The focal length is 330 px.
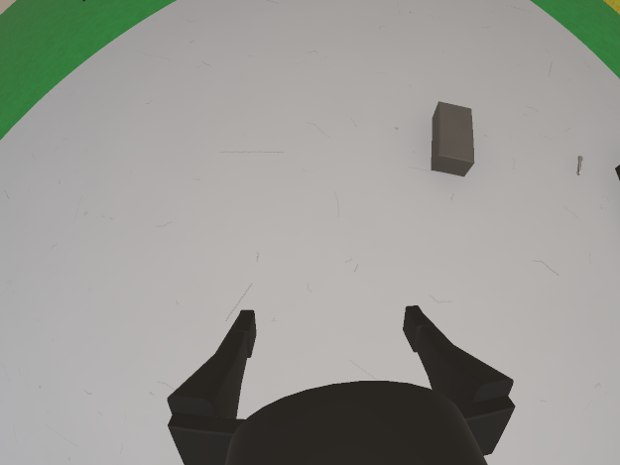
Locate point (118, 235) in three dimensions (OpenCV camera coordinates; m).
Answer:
(-0.139, 0.003, 0.210)

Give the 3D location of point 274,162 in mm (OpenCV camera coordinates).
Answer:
(-24, -48, 216)

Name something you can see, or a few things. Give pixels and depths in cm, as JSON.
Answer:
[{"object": "bolt", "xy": [579, 165], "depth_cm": 19.5}, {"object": "block", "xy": [452, 140], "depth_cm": 18.8}]

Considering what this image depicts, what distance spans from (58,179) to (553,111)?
0.44 m

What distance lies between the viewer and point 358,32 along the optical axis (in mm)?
251

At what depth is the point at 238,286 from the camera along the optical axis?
0.635ft

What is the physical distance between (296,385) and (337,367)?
0.086ft

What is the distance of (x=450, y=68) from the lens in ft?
0.76

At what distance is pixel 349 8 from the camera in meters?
0.26

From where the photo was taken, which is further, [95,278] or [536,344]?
[95,278]

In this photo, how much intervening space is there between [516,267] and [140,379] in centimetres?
25.5

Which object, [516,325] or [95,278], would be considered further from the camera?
[95,278]

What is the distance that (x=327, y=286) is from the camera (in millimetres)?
190

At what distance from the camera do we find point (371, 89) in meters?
0.23

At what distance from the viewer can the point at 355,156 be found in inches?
8.39

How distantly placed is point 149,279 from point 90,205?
0.09m

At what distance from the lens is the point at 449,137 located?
189 mm
